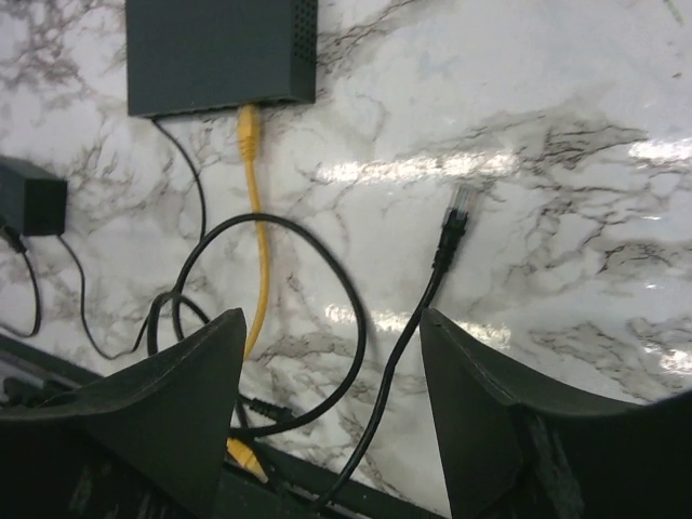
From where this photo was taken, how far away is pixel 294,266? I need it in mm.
279 mm
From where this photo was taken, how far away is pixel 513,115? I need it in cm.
20.1 cm
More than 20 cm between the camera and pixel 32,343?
yep
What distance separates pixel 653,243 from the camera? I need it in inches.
7.0 in
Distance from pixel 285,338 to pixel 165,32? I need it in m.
0.224 m
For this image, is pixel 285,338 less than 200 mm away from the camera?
nope
